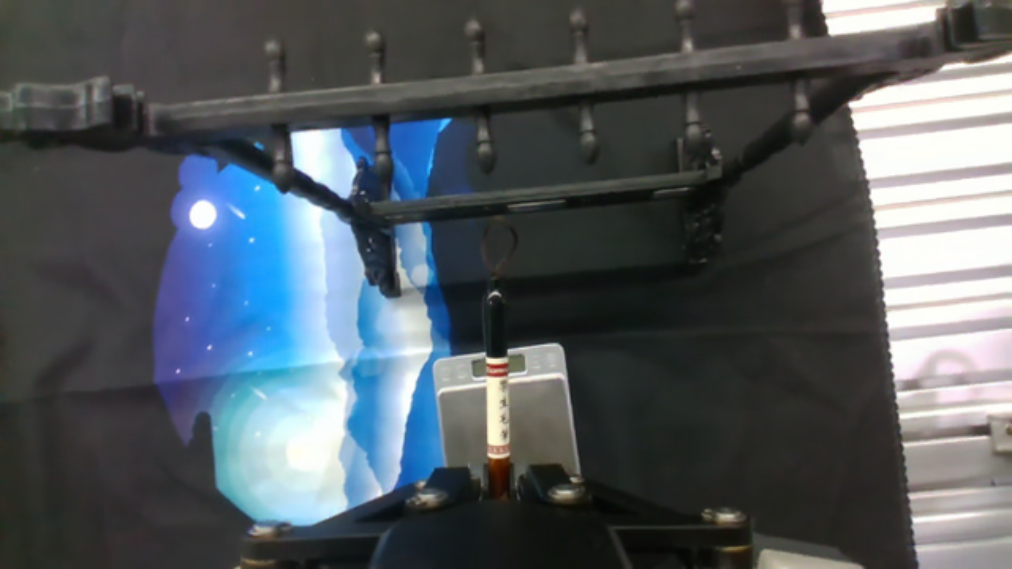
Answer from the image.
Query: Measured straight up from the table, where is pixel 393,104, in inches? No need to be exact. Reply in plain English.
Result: It's 14 inches up.
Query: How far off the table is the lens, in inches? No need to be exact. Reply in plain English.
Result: The camera is at 23 inches.
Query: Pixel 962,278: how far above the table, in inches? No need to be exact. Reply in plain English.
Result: Its height is 0 inches.
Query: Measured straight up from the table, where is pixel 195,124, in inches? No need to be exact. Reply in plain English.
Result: Its height is 14 inches.
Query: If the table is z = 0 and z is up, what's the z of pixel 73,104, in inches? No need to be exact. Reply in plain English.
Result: It's 15 inches up.
